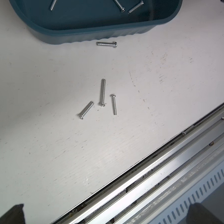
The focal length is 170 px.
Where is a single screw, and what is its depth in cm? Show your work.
Location: (106, 43)
Opposite edges: (96, 44), (116, 44)
Size in pixels = 116 - 96 = 20 px
Real size ≈ 3.5 cm
Distance from the camera = focal length × real size / size in pixels = 170 × 3.5 / 20 = 29.8 cm
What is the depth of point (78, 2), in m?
0.274
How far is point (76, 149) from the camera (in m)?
0.277
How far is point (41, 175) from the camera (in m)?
0.261
